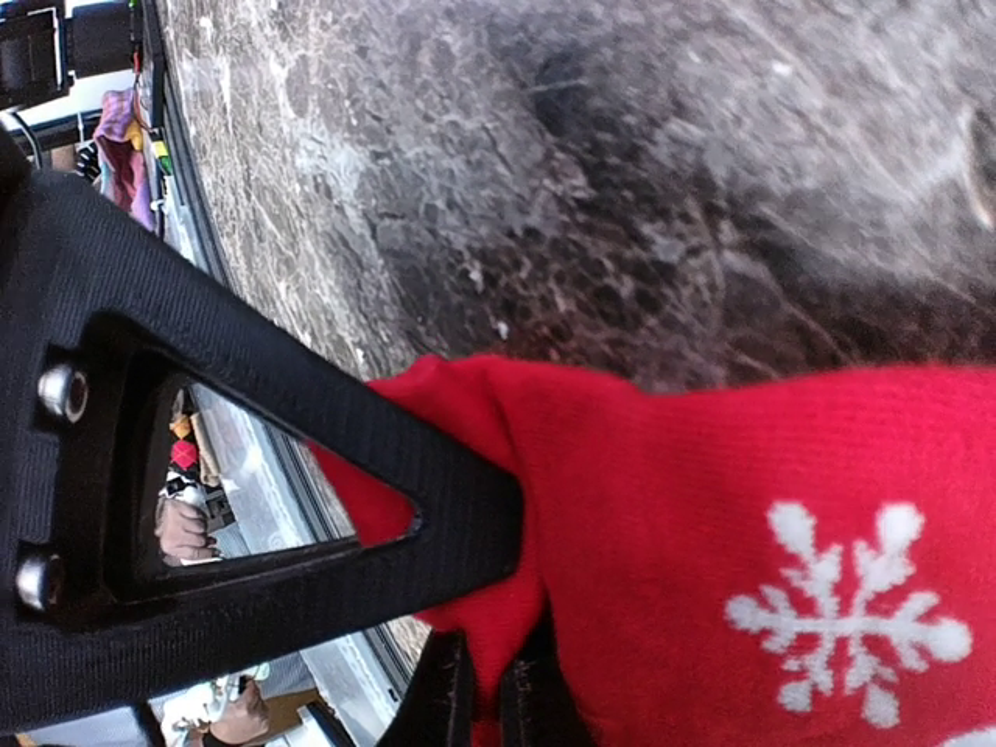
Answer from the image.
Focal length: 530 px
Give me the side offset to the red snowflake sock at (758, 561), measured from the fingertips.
Probably 1.0 in to the right.
